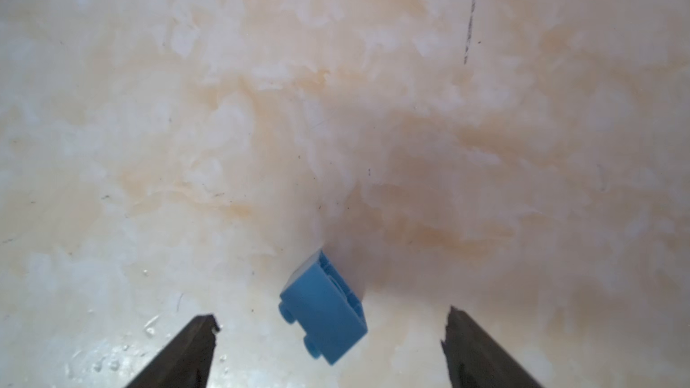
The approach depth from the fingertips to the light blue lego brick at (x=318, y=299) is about 17 mm.
